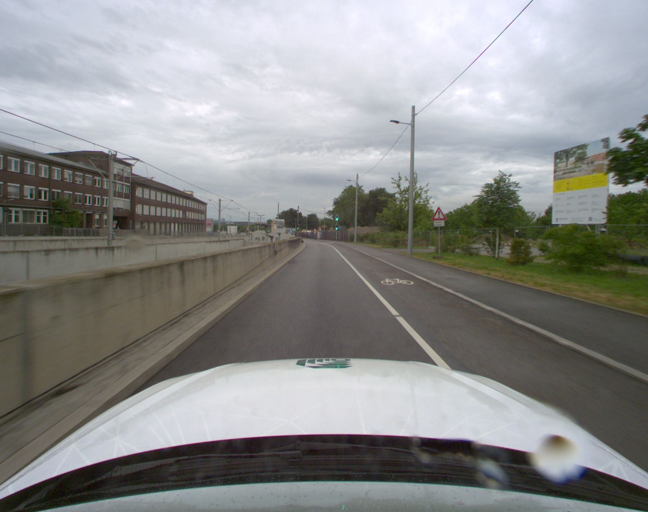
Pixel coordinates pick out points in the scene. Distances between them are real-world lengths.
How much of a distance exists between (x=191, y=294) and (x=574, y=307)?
7.33 meters

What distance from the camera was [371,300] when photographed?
7.70 metres

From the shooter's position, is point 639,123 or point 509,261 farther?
point 509,261

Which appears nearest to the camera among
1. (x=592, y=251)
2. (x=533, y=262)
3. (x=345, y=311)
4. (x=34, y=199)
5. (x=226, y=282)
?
(x=345, y=311)

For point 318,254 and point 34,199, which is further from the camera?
point 34,199

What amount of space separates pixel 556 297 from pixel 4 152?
66.2 m

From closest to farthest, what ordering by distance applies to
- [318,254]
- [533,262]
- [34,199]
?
[533,262]
[318,254]
[34,199]

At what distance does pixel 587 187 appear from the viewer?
2084 cm

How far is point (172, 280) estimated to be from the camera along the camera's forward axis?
205 inches

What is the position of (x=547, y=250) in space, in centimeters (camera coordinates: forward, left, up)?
(1356, -899, 26)

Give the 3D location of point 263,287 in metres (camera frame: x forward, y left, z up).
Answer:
(9.71, 1.77, -0.87)

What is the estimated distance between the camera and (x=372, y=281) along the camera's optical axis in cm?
1076

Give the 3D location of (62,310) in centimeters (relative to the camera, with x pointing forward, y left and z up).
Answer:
(304, 239, -48)

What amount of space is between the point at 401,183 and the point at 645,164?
50551 mm

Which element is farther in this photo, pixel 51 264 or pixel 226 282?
pixel 51 264

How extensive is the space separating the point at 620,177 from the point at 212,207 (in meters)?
52.6

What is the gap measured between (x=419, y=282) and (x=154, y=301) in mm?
7763

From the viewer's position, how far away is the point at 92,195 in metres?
65.7

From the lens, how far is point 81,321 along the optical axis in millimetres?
3272

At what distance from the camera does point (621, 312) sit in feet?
20.4

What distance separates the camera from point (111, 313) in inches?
149

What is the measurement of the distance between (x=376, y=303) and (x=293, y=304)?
5.93 feet

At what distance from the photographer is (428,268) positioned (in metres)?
14.1
